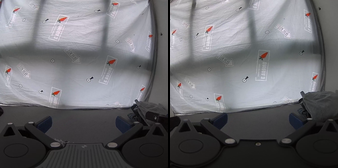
**What depth does the camera see the folded grey garment at <326, 105> at? I need it in cm.**
About 38.3 centimetres.

**Work out how far the folded grey garment at <326, 105> is from the point at <295, 84>. I need it in cm.**
About 36.9 centimetres.

**What depth would a depth sensor at the camera report for the point at <314, 73>? I need it in cm.**
The depth is 71.7 centimetres.

**What distance separates the point at <272, 101> from the camera? I need it in cm.**
The camera is 78.2 centimetres from the point at <272, 101>.

**Give the 3D distance separating the point at <272, 101> and the point at <306, 156>. I need it in cm.**
Best guess: 76.5 centimetres.

**Which is the more distant of the point at <219, 26> and the point at <295, 84>?**
The farther one is the point at <295, 84>.

**What distance separates the point at <306, 156> from the camera? I need it in cm.**
It's about 3.5 centimetres away.

